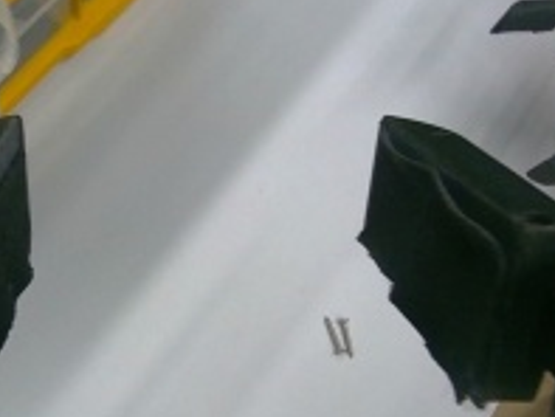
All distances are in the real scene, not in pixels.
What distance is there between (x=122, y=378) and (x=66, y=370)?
0.03 metres

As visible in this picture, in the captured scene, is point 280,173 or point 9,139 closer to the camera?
point 9,139

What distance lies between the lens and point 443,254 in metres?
0.09

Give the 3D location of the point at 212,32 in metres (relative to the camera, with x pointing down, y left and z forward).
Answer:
(-0.127, 0.048, 0.437)

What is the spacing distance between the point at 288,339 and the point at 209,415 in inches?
2.70

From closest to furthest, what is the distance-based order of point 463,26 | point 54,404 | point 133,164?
point 54,404, point 133,164, point 463,26

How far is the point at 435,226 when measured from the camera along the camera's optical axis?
0.09 metres

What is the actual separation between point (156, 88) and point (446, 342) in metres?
0.35

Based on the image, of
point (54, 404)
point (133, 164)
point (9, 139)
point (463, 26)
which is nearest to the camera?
point (9, 139)

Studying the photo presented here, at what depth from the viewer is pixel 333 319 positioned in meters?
0.41

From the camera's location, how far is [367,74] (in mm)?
465

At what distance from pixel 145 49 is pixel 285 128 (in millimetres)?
113

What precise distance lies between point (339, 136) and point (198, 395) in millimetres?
201

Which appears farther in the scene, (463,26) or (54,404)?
(463,26)

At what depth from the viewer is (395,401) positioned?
1.346 ft

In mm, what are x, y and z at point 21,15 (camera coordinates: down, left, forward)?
(-99, 131, 292)

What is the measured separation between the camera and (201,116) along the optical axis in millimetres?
419

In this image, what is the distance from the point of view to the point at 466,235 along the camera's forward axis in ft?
0.29

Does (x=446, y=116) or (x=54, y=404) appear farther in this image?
(x=446, y=116)

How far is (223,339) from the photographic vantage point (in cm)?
38.8

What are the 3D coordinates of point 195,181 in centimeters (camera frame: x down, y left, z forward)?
(-1.8, 5.6, 40.7)

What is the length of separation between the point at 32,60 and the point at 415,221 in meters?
0.34

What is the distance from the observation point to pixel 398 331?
422 millimetres
